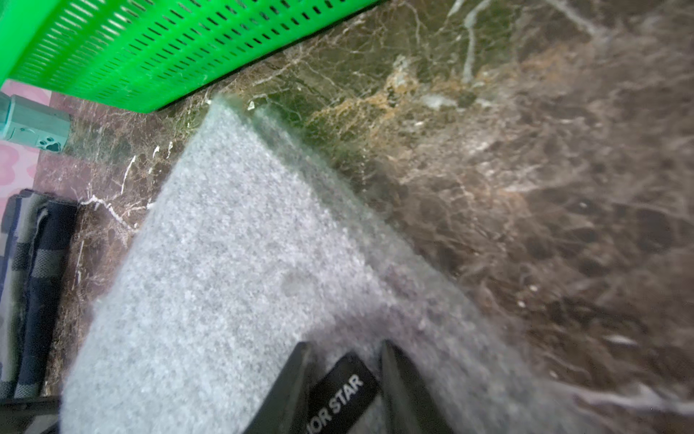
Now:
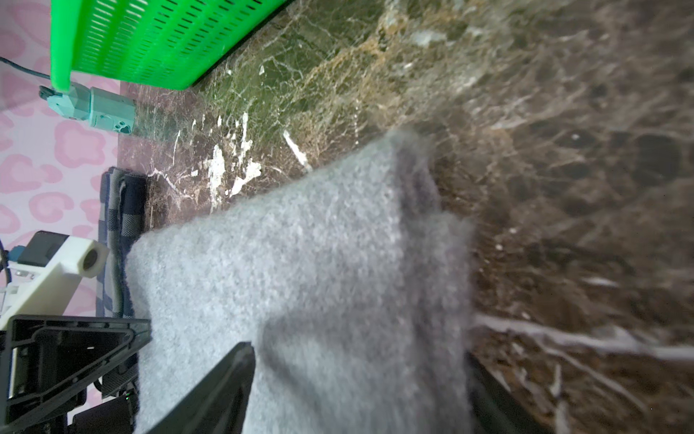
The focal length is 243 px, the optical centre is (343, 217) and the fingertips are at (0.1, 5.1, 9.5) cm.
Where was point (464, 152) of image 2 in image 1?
[480, 210]
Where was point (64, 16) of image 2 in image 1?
[18, 22]
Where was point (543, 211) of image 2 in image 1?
[561, 270]
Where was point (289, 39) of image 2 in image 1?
[286, 80]
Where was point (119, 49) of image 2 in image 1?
[79, 63]
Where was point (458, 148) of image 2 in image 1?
[474, 205]
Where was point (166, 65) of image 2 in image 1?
[135, 86]
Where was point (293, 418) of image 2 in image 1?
out of view
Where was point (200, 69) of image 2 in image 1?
[173, 95]
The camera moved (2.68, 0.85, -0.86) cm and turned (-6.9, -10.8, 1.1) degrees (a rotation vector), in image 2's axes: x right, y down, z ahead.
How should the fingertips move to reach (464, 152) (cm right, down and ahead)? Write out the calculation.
In image 1: (480, 210)
Lens distortion: small
Corrected for the turn = (480, 210) rotated by (6.9, 10.8, -1.1) degrees = (550, 174)
Parallax in x = 550 - 464 = 86 px
Pixels from centre = 550 - 343 = 207 px
Depth = (focal length · move right - pixels from centre · move ahead) / parallax = (243 · 2.68 - 207 · (-0.86)) / 86 = (651.24 - (-178.02)) / 86 = 829.26 / 86 = 9.6 cm
Right of the camera ≈ 4.8 cm
Down from the camera ≈ -2.4 cm
From the fingertips = (right, down, depth) - fingertips = (4.8, -2.4, 9.6) - (0.1, 5.1, 9.5) = (4.7, -7.5, 0.1) cm
Between the fingers? no
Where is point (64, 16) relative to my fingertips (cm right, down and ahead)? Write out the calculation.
In image 1: (18, 22)
Lens distortion: small
Corrected for the turn = (18, 22) rotated by (6.9, 10.8, -1.1) degrees = (96, 22)
Parallax in x = 96 - 64 = 32 px
Pixels from centre = 96 - 343 = -247 px
Depth = (focal length · move right - pixels from centre · move ahead) / parallax = (243 · 2.68 - (-247) · (-0.86)) / 32 = (651.24 - 212.42) / 32 = 438.82 / 32 = 13.7 cm
Right of the camera ≈ -15.8 cm
Down from the camera ≈ -10.6 cm
From the fingertips = (right, down, depth) - fingertips = (-15.8, -10.6, 13.7) - (0.1, 5.1, 9.5) = (-15.9, -15.7, 4.2) cm
Between the fingers? no
